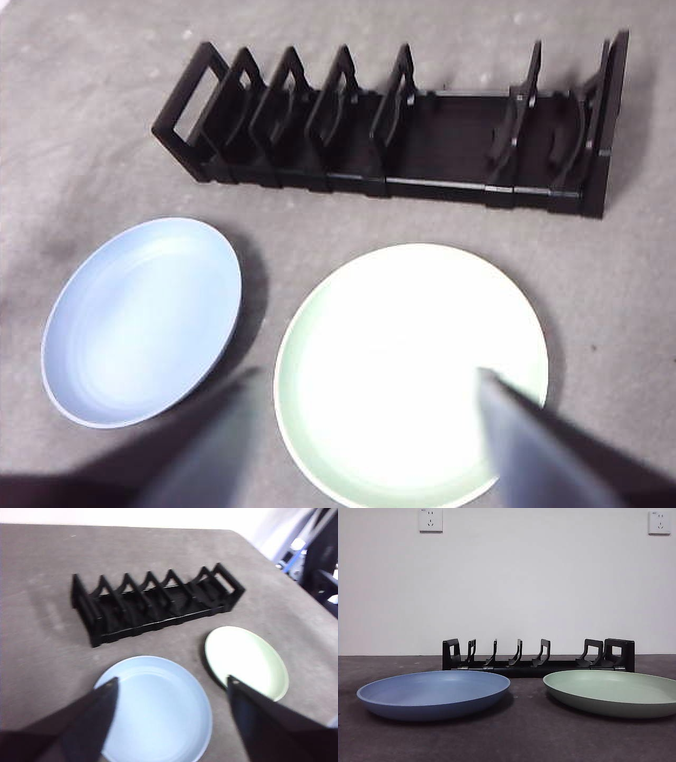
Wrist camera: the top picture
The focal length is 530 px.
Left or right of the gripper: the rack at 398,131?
right
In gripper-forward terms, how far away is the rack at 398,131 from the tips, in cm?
40.4 centimetres
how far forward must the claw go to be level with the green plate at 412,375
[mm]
242 millimetres
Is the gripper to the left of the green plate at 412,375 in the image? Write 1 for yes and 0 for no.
1
